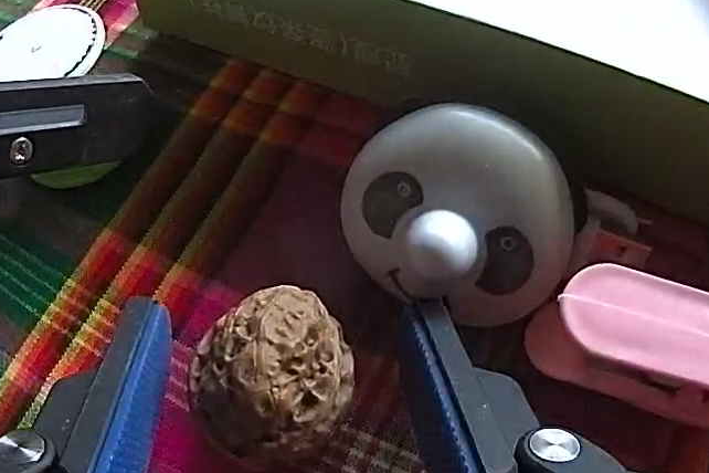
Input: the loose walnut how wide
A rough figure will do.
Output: 1 inch.
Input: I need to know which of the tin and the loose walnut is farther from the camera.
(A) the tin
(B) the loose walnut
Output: (A) the tin
